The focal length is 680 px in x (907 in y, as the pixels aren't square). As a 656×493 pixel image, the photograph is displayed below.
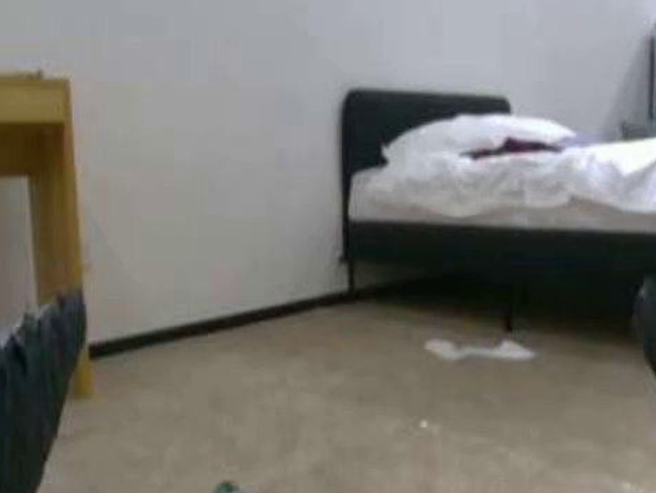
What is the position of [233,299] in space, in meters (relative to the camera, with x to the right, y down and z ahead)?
(-0.431, 0.184, 3.086)

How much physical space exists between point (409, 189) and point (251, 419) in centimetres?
151.3

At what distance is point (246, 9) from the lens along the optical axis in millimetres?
3144

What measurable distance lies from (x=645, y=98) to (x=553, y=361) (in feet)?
12.891

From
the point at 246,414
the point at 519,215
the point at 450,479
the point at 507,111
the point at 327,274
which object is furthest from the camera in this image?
the point at 507,111

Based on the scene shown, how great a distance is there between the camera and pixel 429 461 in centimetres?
162.4

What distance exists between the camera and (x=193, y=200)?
2.961 metres

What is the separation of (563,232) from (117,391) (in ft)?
5.581

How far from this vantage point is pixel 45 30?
2556 mm

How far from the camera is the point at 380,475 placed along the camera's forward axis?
1568mm

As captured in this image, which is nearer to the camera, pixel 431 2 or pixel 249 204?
pixel 249 204

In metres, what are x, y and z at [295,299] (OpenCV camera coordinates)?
(-0.162, 0.198, 3.313)

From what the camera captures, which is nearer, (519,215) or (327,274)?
(519,215)

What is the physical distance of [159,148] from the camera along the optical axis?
2861 millimetres

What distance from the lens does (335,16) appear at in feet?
11.458

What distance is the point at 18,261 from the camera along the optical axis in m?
2.514

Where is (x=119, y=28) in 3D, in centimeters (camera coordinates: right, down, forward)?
(-83.5, -64.8, 274.7)

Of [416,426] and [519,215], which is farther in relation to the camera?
[519,215]

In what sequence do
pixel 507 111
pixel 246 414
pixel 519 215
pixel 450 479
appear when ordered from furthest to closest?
pixel 507 111
pixel 519 215
pixel 246 414
pixel 450 479

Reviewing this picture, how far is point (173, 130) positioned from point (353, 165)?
1018mm

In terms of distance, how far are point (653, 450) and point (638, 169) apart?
3.324ft

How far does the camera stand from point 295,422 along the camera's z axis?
1.911 meters

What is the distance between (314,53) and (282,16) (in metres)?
0.222
